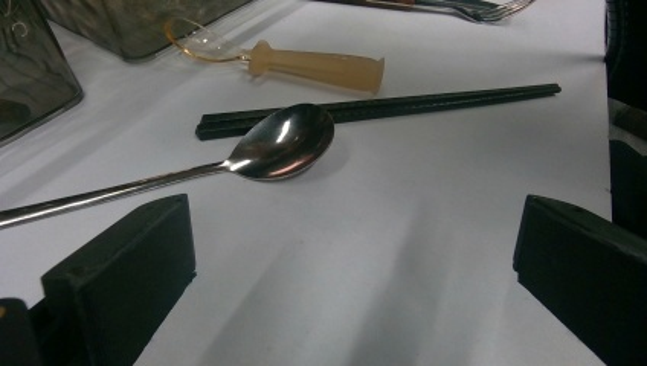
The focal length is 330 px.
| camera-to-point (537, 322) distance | 131 mm |
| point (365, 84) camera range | 197 mm |
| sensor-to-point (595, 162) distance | 194 mm |
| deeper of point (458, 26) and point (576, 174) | point (458, 26) |
